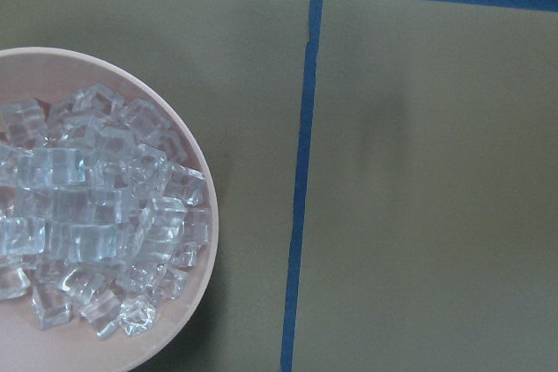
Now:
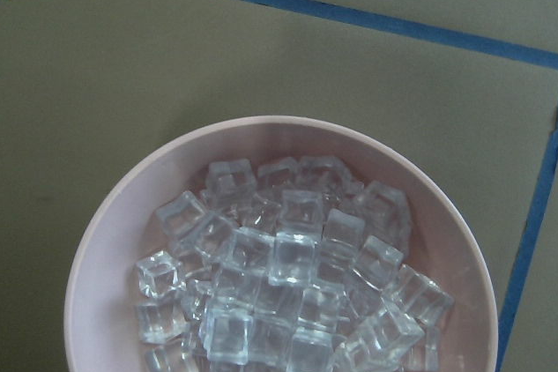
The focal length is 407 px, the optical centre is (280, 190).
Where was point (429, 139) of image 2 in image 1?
[206, 64]
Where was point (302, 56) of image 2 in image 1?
[86, 9]
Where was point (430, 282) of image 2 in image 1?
[190, 171]
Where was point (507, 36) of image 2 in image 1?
out of view
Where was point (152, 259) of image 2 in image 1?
out of view
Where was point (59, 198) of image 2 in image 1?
out of view
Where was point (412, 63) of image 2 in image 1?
[180, 1]
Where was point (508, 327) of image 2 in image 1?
[299, 209]
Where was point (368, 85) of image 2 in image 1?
[147, 25]
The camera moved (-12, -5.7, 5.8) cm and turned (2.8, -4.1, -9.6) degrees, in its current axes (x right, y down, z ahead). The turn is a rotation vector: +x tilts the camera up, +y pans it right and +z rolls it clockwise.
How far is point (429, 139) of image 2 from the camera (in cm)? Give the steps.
Match in image 1: (206, 64)
Lens distortion: small
Without the rotation = (206, 64) rotated by (-2.8, 4.1, 9.6) degrees = (256, 78)
Shift in x = 256 − 429 = -173 px
Pixels from centre = 256 − 280 = -24 px
Depth = (focal length × move right − pixels from centre × move ahead) ÷ shift = (407 × (-12) − (-24) × 5.8) ÷ (-173) = (-4884 − (-139.2)) ÷ (-173) = -4744.8 ÷ (-173) = 27.4 cm
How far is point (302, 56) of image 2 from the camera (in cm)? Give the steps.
Match in image 1: (86, 9)
Lens distortion: small
Without the rotation = (86, 9) rotated by (-2.8, 4.1, 9.6) degrees = (153, 11)
Shift in x = 153 − 302 = -149 px
Pixels from centre = 153 − 280 = -127 px
Depth = (focal length × move right − pixels from centre × move ahead) ÷ shift = (407 × (-12) − (-127) × 5.8) ÷ (-149) = (-4884 − (-736.6)) ÷ (-149) = -4147.4 ÷ (-149) = 27.8 cm
